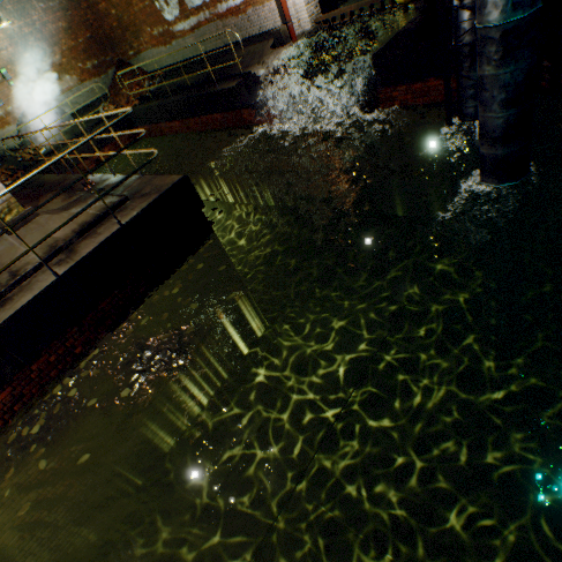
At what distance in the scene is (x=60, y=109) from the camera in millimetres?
15280

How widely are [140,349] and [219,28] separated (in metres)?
11.4

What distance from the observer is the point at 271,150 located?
38.9 feet

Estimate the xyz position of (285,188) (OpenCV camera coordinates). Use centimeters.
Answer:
(14, -317, 1276)

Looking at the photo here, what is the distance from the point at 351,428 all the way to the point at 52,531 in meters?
5.67

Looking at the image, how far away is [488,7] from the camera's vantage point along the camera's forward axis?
13.2 feet

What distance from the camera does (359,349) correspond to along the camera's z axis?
8.82 m

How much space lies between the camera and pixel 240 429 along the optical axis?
7988 mm

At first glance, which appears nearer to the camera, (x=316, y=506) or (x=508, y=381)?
(x=316, y=506)

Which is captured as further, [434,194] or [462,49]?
[434,194]

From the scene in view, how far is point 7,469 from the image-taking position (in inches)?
213

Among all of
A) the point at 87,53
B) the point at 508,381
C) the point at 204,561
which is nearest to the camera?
the point at 204,561

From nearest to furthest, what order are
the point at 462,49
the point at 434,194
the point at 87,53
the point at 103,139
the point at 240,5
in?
the point at 462,49 → the point at 434,194 → the point at 240,5 → the point at 103,139 → the point at 87,53

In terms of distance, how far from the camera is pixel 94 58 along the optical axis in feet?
52.6

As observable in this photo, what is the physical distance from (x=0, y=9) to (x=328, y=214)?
14288 millimetres

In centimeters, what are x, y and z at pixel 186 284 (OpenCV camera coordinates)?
(-186, 7, 720)

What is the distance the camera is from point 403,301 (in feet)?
31.0

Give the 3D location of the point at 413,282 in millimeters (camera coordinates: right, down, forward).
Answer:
(3436, 36, 9693)

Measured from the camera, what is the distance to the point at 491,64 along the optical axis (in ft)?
14.3

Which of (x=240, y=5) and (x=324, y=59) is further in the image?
(x=240, y=5)

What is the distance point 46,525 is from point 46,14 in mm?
17760

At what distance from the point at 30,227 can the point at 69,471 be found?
435 centimetres

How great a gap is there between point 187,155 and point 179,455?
37.5 feet
